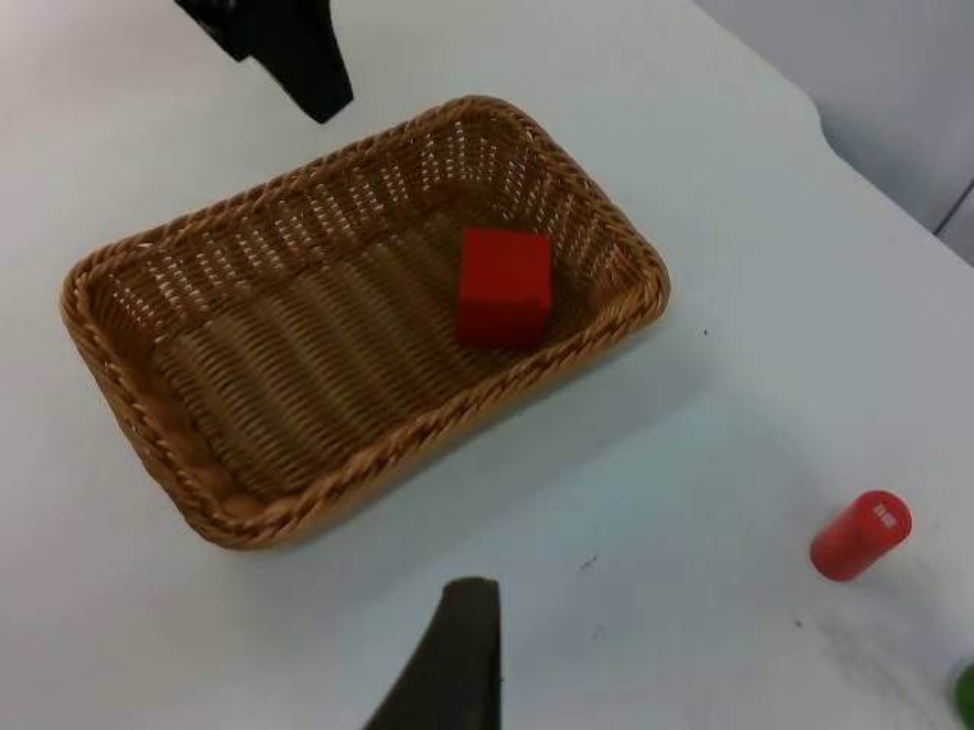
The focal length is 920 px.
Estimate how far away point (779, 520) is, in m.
0.52
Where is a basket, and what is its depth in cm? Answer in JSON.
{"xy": [352, 320], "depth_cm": 54.7}
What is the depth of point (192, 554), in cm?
47.9
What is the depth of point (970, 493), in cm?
53.9
